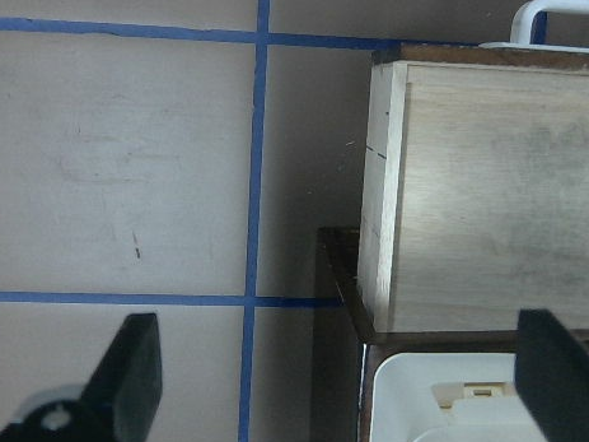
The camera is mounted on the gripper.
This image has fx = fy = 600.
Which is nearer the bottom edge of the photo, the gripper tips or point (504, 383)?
point (504, 383)
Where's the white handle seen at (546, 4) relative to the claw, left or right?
right
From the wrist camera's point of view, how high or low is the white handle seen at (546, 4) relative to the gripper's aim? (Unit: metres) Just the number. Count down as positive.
-0.095
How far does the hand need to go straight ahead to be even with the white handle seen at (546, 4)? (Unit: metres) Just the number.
0.225
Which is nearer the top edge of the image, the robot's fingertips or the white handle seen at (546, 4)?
the white handle seen at (546, 4)
